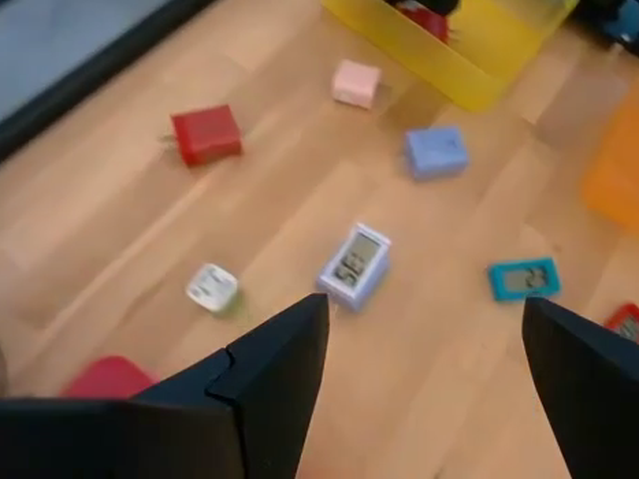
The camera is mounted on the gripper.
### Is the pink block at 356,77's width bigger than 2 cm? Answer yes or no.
yes

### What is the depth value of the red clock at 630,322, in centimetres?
41.8 cm

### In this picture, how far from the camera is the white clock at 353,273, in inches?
14.7 in

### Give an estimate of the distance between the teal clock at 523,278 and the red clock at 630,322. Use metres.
0.110 m

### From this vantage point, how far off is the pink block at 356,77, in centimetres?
46.3 cm

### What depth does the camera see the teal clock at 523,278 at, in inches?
16.6 in

